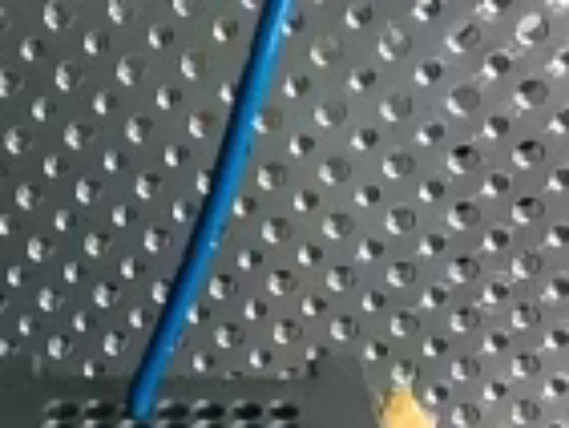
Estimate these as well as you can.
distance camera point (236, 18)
It's roughly 37.0 cm from the lens.
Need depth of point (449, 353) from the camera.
Estimated at 42.7 cm.
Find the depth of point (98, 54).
Somewhere near 37.4 cm.
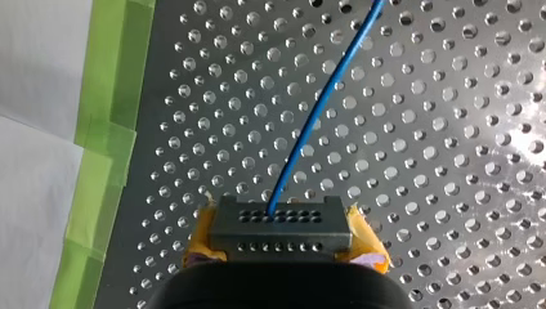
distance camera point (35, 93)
It's roughly 31.6 cm from the lens.
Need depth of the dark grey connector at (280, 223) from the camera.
Estimated at 11.5 cm.
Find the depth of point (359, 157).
Somewhere near 27.0 cm.
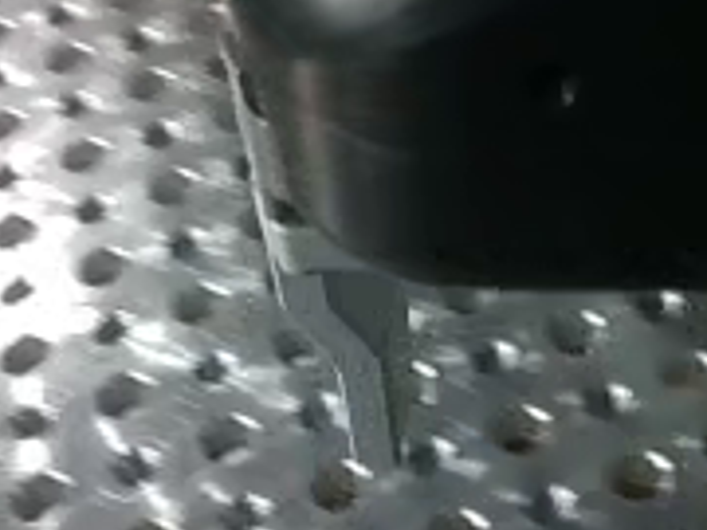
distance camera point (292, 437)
It's roughly 18.6 cm from the lens.
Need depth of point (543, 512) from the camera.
Estimated at 17.0 cm.
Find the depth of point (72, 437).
Somewhere near 19.4 cm.
